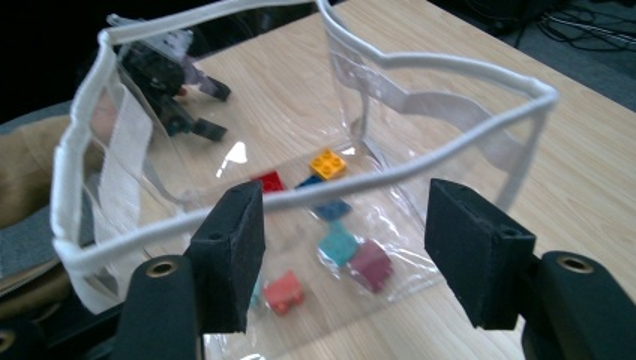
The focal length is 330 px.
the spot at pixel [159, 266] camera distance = 2.6 in
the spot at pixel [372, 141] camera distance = 16.3 in
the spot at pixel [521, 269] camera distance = 2.7 in
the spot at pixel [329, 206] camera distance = 14.0 in
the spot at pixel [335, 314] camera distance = 11.9 in
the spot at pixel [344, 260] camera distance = 12.2 in
